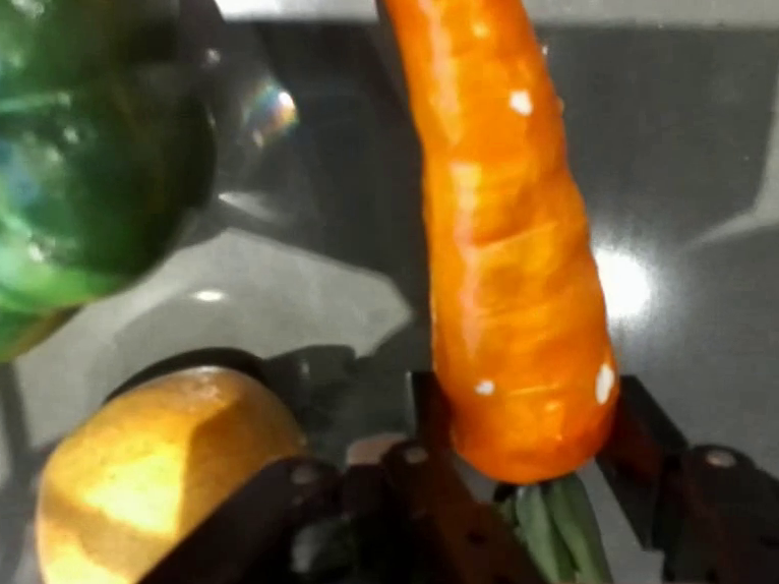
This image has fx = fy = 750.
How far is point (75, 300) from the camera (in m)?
0.12
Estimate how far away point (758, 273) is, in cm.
21.3
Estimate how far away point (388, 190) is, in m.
0.19
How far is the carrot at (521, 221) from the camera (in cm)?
14.5
